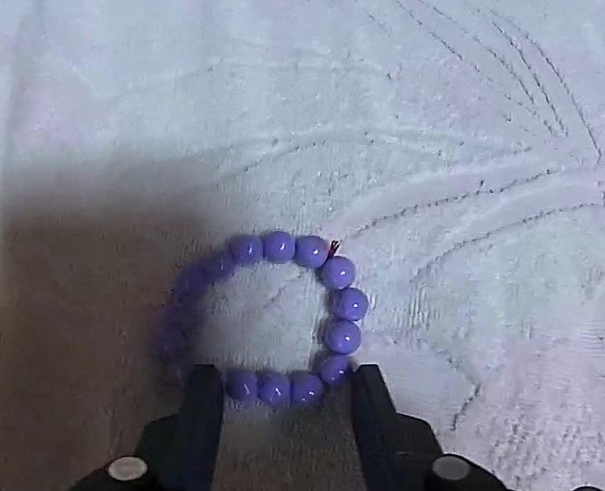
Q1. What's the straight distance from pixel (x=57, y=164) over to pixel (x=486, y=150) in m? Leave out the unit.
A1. 0.163

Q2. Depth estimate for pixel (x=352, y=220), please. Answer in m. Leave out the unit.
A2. 0.153

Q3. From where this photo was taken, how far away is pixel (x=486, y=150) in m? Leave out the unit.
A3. 0.171

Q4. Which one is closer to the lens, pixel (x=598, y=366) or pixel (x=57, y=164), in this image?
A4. pixel (x=598, y=366)

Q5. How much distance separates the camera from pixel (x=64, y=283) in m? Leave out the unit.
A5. 0.143

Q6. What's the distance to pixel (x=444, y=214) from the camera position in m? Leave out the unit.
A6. 0.156

